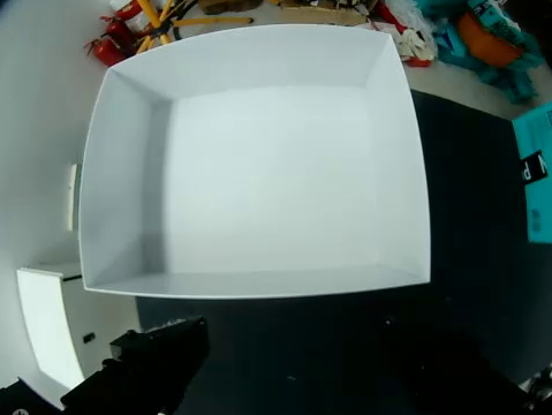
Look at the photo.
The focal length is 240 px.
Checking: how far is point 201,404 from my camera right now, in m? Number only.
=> 0.32
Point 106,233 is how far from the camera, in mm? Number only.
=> 279
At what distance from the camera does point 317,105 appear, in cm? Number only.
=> 36
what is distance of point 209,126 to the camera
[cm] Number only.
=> 37
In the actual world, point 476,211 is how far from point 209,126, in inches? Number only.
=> 19
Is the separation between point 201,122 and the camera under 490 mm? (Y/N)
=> Y
